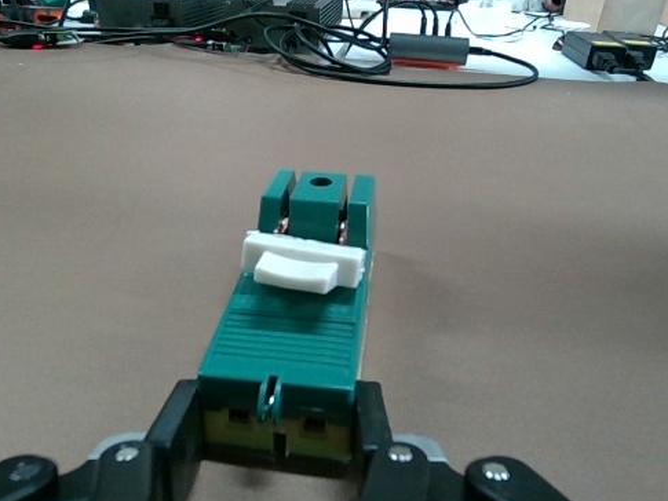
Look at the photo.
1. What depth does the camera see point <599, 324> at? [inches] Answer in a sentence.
Point <599, 324> sits 8.5 in from the camera.
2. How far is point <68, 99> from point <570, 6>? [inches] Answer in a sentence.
Measured in 3D, the distance from point <68, 99> to point <570, 6> is 36.7 in.
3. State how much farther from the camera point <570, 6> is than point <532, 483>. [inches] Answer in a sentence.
The front-to-back separation from point <532, 483> back to point <570, 6> is 35.0 in.
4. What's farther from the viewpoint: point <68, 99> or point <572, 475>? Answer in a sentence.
Of point <68, 99> and point <572, 475>, the one farther from the camera is point <68, 99>.
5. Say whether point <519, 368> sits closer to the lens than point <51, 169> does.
Yes
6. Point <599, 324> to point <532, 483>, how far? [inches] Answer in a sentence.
The distance from point <599, 324> to point <532, 483> is 5.0 in.
